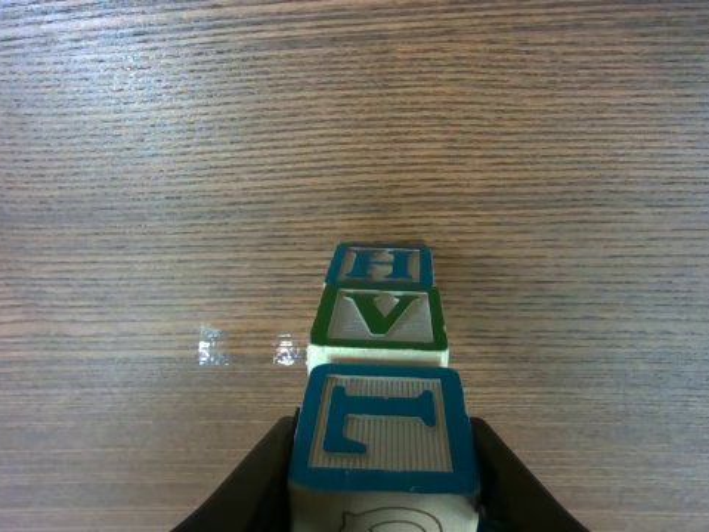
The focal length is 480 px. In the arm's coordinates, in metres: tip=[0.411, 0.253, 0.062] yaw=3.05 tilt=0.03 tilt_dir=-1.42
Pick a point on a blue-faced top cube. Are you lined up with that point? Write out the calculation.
Blue-faced top cube: pixel (393, 265)
Where the gripper would land: (386, 285)
Error right in the picture ≈ 0.003 m
Error up in the picture ≈ 0.016 m
Picture right, in the arm's axes = (cos(yaw), sin(yaw)) = (cos(3.05), sin(3.05)) = (-0.996, 0.091)
Picture up, in the arm's axes = (-sin(yaw), cos(yaw)) = (-0.091, -0.996)
Move = error right × picture right + error up × picture up = 0.003 × (-0.996, 0.091) + 0.016 × (-0.091, -0.996) = (-0.004, -0.016) m
Goal = tip + move = (0.411, 0.253) + (-0.004, -0.016) = (0.407, 0.237) m
Distance to move = √((-0.004)² + (-0.016)²) = 0.016 m
Lined up (within 0.02 m)? 0.016 < 0.02, so yes
